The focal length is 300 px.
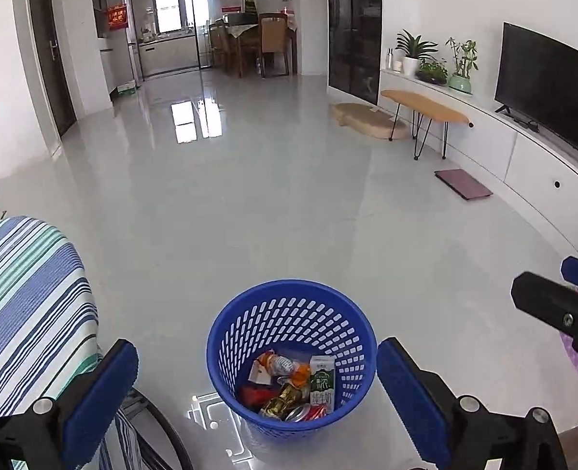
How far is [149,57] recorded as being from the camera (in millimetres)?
4218

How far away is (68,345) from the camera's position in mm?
164

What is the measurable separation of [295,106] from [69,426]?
2515 mm

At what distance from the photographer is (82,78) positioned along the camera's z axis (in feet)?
8.119

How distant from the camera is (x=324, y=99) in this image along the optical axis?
2.486m

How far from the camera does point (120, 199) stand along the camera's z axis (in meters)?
1.219

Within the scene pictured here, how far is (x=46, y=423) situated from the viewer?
0.042 metres

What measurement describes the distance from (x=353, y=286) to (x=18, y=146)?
8.699 feet

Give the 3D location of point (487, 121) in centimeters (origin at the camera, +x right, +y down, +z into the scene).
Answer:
(107.5, -63.0, 123.9)

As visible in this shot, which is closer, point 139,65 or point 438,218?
point 438,218

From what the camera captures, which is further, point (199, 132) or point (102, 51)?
point (102, 51)

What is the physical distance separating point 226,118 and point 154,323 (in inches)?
69.42

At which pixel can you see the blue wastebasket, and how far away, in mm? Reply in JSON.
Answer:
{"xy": [290, 309], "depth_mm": 529}

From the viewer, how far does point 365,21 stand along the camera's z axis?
1873mm

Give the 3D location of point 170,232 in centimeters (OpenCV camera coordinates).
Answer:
(-42.7, -1.6, 101.6)

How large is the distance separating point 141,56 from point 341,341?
5.678 metres

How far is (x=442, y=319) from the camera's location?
28.97 inches
